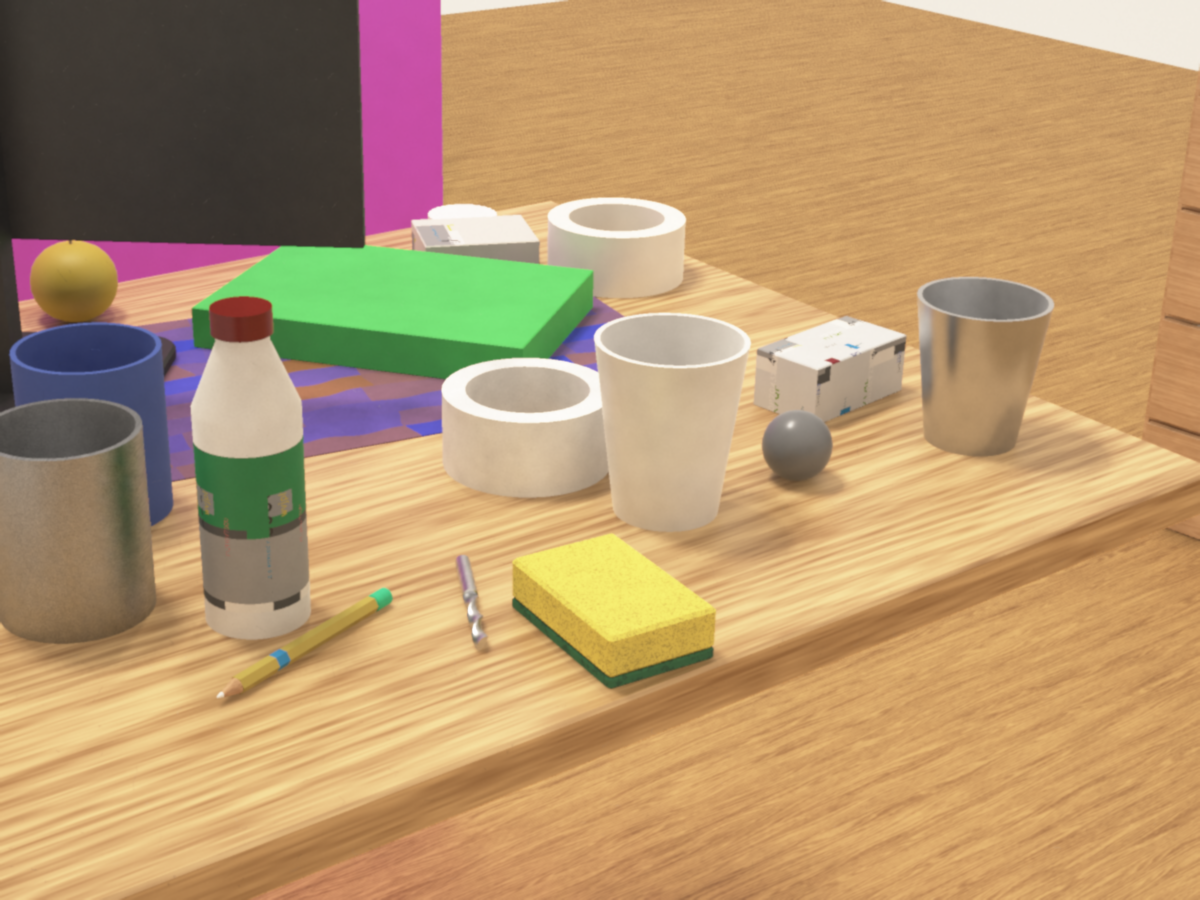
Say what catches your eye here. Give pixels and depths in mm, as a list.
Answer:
- bottle (250, 479): 900 mm

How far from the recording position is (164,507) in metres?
1.05

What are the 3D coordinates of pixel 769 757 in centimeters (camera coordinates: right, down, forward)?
(20.4, 37.1, 223.9)

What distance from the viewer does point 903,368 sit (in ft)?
4.28

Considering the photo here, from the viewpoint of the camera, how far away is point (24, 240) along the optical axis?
1580mm

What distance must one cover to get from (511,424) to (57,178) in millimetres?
339

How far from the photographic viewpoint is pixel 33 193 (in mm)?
1168

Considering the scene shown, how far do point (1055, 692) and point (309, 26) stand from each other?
1.59 metres

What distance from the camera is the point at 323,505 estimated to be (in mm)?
1079

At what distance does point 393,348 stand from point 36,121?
0.893ft

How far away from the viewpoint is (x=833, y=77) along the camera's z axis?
5.68 m

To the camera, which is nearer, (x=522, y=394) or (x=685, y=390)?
(x=685, y=390)

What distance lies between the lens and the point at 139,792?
811mm

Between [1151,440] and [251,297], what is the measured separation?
7.056 feet

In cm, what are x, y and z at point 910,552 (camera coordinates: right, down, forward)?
(17.4, 5.7, 104.2)

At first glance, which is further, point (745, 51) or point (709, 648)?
point (745, 51)

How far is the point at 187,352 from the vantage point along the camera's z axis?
4.252ft

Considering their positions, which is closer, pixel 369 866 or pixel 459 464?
pixel 459 464
